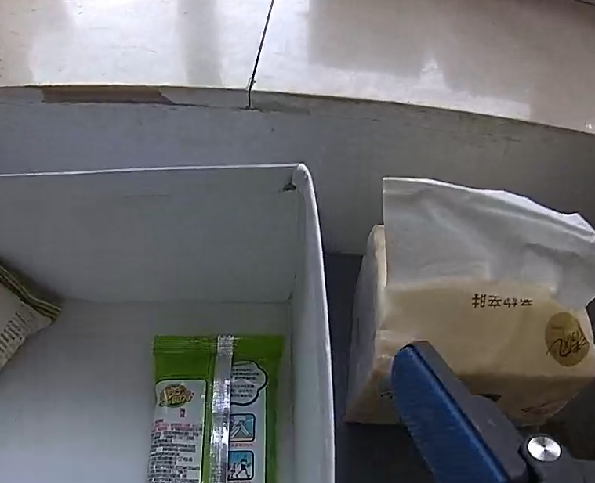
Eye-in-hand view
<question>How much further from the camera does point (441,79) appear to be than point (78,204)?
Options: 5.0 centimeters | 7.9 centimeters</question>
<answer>5.0 centimeters</answer>
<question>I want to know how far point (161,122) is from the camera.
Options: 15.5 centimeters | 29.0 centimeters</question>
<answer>29.0 centimeters</answer>
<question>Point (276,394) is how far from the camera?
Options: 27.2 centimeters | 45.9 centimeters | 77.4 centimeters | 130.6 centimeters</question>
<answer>27.2 centimeters</answer>
